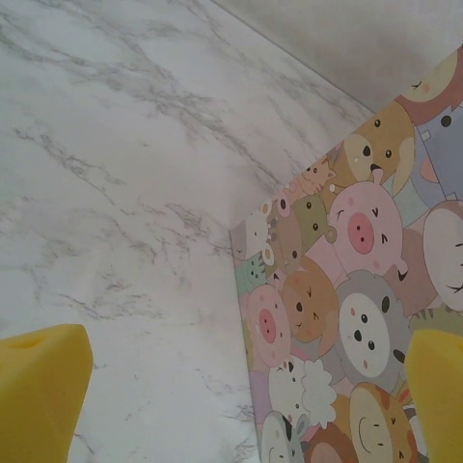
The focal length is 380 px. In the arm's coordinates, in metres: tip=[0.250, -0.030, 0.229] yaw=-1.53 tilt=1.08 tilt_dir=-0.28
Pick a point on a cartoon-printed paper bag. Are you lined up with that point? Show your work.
Cartoon-printed paper bag: pixel (419, 226)
Spot straight below the gripper: (90, 393)
Error right in the image ~ 0.121 m
Error up in the image ~ 0.081 m
Image right, in the arm's axes = (cos(yaw), sin(yaw)) = (cos(-1.53), sin(-1.53)) = (0.041, -0.999)
Image up, in the arm's axes = (-sin(yaw), cos(yaw)) = (0.999, 0.041)
Move = error right * image right + error up * image up = 0.121 * (0.041, -0.999) + 0.081 * (0.999, 0.041) = (0.086, -0.118) m
New position = tip + move = (0.250, -0.030) + (0.086, -0.118) = (0.336, -0.148) m
Distance to move = sqrt(0.086**2 + (-0.118)**2) = 0.146 m
Lined up (within 0.02 m)? 0.146 >= 0.02, so no
